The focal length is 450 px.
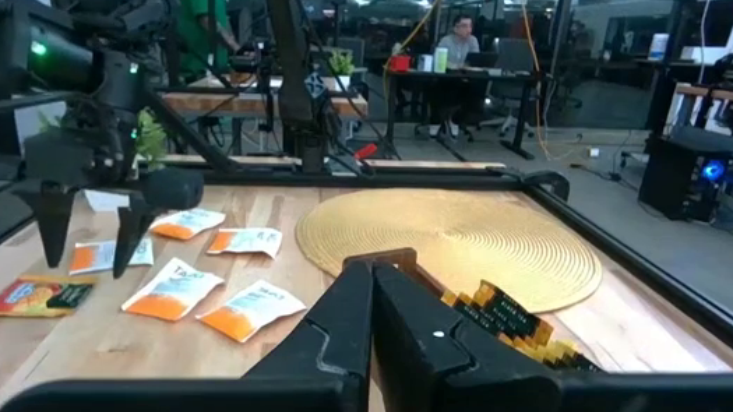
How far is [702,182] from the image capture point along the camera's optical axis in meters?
2.958

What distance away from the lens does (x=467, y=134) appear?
4.606 meters

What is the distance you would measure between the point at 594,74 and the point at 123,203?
4.783 m

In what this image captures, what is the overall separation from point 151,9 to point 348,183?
0.425 meters

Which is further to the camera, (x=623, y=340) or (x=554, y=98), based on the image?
(x=554, y=98)

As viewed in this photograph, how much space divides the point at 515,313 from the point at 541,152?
4.454 metres

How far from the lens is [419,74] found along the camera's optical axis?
3.902m

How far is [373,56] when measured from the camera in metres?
4.284

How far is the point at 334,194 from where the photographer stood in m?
0.722

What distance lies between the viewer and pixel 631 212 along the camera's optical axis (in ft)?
10.315

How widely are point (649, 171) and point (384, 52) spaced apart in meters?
2.381

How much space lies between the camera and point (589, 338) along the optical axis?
0.410 meters

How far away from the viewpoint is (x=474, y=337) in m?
0.069

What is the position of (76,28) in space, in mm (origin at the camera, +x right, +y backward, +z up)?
(-246, -366, 150)

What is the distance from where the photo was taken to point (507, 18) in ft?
14.068

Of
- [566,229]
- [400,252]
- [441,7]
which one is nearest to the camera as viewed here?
[400,252]

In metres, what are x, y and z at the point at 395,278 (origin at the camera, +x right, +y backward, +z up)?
(0.006, -0.095, -0.015)

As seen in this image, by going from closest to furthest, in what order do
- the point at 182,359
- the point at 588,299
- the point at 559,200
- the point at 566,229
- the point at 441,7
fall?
the point at 182,359, the point at 588,299, the point at 566,229, the point at 559,200, the point at 441,7

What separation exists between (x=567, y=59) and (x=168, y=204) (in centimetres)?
479.8

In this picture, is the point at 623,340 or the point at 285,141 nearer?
the point at 623,340

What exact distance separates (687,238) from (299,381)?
3347 mm

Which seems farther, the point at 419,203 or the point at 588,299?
the point at 419,203

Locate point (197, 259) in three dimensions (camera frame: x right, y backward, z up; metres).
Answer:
(-0.187, -0.491, -0.059)
